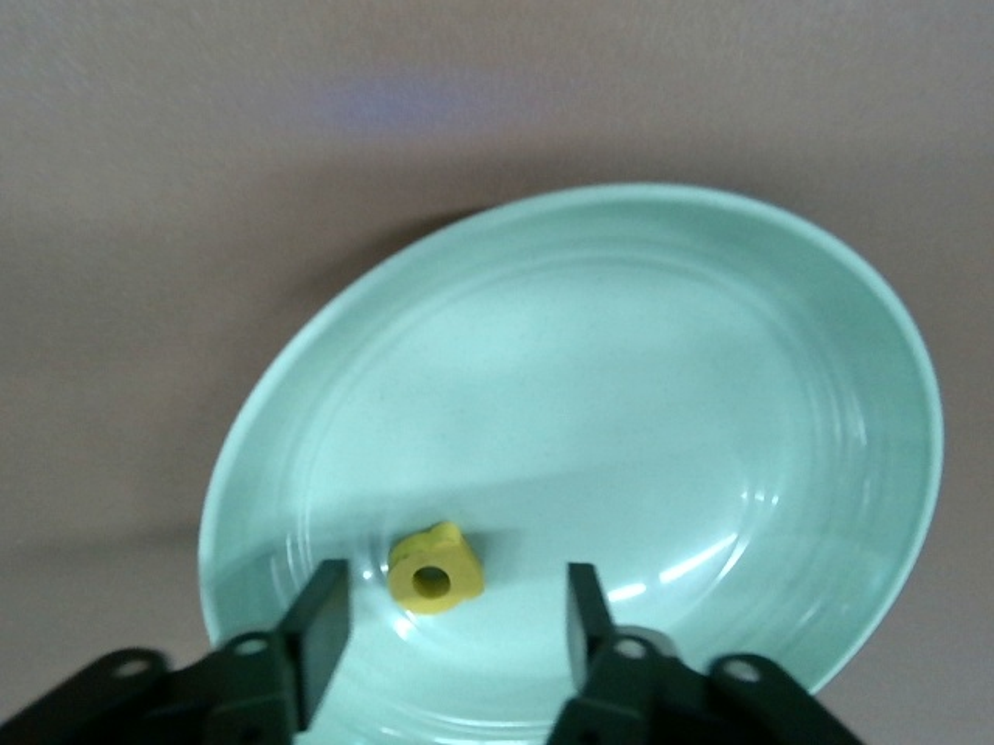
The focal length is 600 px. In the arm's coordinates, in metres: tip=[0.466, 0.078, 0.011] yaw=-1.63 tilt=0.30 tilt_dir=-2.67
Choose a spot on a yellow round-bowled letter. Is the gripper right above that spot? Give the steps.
Yellow round-bowled letter: at (435, 568)
Where the gripper would land: (458, 577)
Gap right in the picture ≈ -0.006 m
Gap up in the picture ≈ 0.000 m
Picture right, in the arm's axes = (cos(yaw), sin(yaw)) = (cos(-1.63), sin(-1.63)) = (-0.059, -0.998)
Picture up, in the arm's axes = (-sin(yaw), cos(yaw)) = (0.998, -0.059)
Move = gap right · picture right + gap up · picture up = -0.006 · (-0.059, -0.998) + 0.000 · (0.998, -0.059) = (0.000, 0.006) m
Target = tip + move = (0.466, 0.078) + (0.000, 0.006) = (0.466, 0.084) m
Length of the move = √(0.000² + 0.006²) = 0.006 m
Lined up (within 0.02 m)? 0.006 < 0.02, so yes
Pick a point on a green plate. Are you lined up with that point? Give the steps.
Green plate: at (699, 388)
Where the gripper would land: (458, 577)
Gap right in the picture ≈ 0.068 m
Gap up in the picture ≈ 0.051 m
Picture right, in the arm's axes = (cos(yaw), sin(yaw)) = (cos(-1.63), sin(-1.63)) = (-0.059, -0.998)
Picture up, in the arm's axes = (-sin(yaw), cos(yaw)) = (0.998, -0.059)
Move = gap right · picture right + gap up · picture up = 0.068 · (-0.059, -0.998) + 0.051 · (0.998, -0.059) = (0.047, -0.071) m
Target = tip + move = (0.466, 0.078) + (0.047, -0.071) = (0.513, 0.007) m
Length of the move = √(0.047² + (-0.071)²) = 0.085 m
Lined up (within 0.02 m)? 0.085 ≥ 0.02, so no
